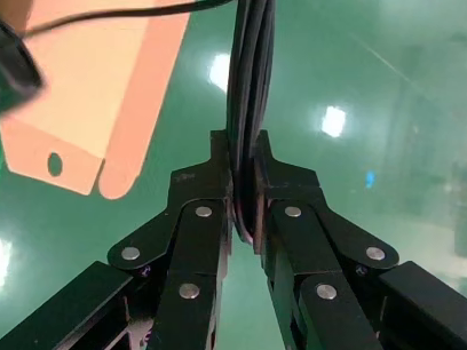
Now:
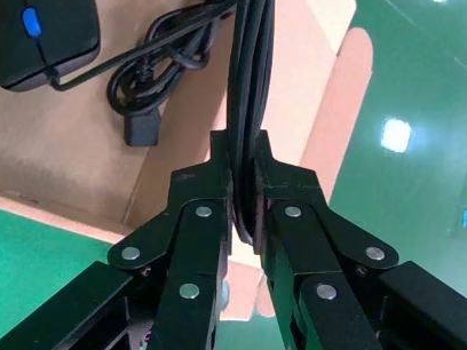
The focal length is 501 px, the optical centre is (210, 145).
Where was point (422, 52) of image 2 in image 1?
out of view
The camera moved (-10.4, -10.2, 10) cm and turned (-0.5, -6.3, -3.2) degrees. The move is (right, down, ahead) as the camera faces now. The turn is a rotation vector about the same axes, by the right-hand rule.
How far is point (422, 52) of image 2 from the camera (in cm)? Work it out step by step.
Same point in image 1: out of view, so can't triangulate
Depth ≈ 58.7 cm
